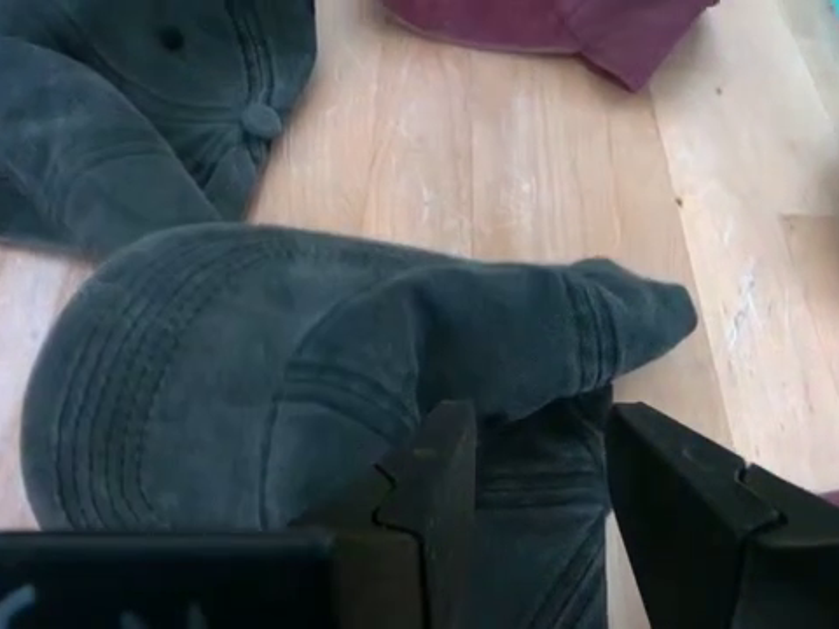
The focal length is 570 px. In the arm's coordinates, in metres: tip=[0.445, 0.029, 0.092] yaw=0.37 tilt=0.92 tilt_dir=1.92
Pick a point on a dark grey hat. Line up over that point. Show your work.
Dark grey hat: pixel (259, 348)
Going straight down, the gripper lands at: (513, 514)
Offset right in the image: about -0.074 m
Offset up in the image: about 0.036 m
Image right, in the arm's axes = (cos(yaw), sin(yaw)) = (cos(0.37), sin(0.37)) = (0.932, 0.362)
Image up, in the arm's axes = (-sin(yaw), cos(yaw)) = (-0.362, 0.932)
Move = offset right * image right + offset up * image up = -0.074 * (0.932, 0.362) + 0.036 * (-0.362, 0.932) = (-0.082, 0.007) m
Goal = tip + move = (0.445, 0.029) + (-0.082, 0.007) = (0.363, 0.036) m
Distance to move = sqrt((-0.082)^2 + 0.007^2) = 0.082 m
Lined up to begin with (within 0.02 m)? 0.082 >= 0.02, so no
